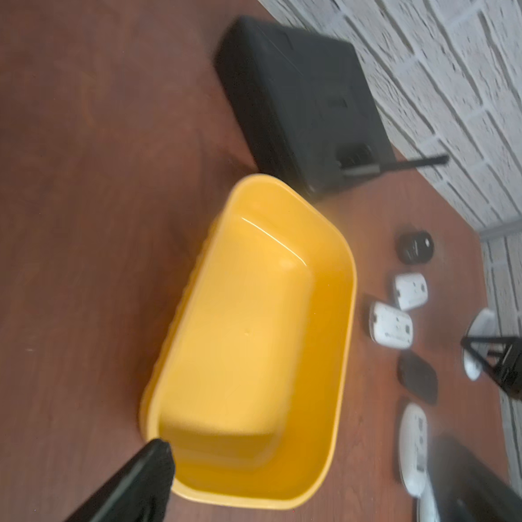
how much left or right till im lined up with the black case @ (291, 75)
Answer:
left 1.4 cm
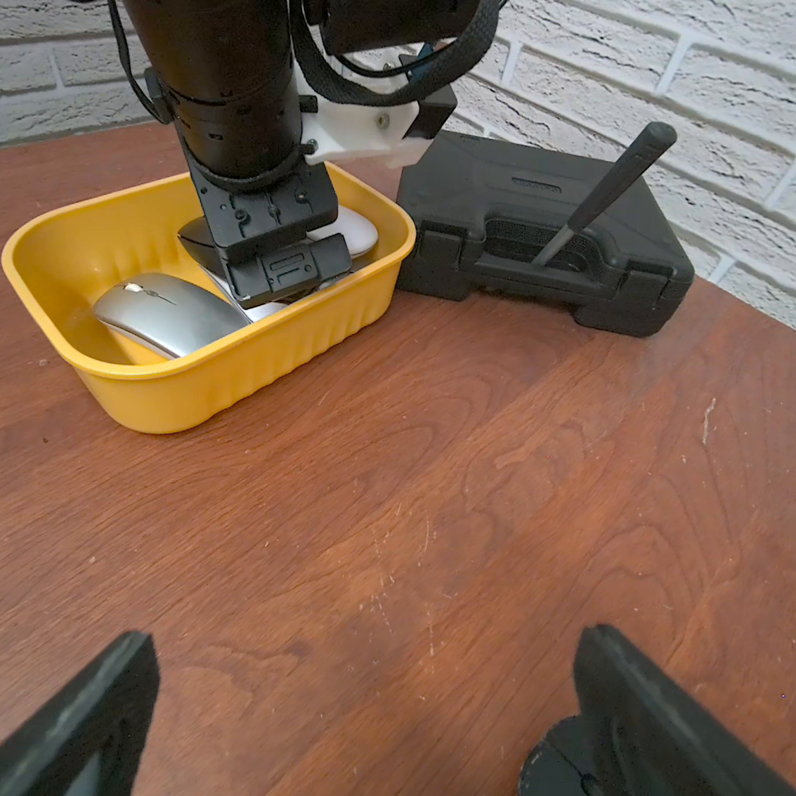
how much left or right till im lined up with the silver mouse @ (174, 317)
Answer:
left 12.9 cm
